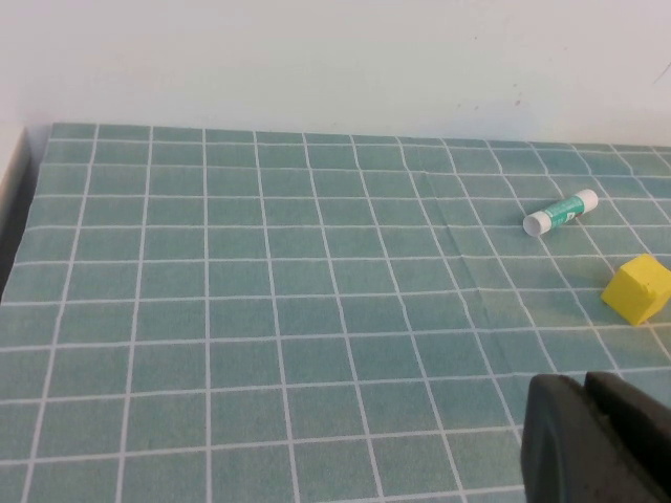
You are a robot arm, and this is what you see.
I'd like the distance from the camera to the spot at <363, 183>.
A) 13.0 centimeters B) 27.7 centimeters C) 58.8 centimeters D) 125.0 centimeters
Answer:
C
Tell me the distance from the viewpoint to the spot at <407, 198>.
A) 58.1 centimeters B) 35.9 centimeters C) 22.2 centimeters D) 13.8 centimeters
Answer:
A
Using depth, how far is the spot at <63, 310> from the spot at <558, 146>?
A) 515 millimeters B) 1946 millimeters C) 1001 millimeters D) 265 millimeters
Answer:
A
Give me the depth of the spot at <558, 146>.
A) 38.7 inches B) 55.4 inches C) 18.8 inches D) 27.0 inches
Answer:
D
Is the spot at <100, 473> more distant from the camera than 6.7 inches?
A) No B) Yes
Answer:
B
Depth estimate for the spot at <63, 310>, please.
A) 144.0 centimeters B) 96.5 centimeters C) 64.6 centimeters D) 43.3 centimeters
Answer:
D
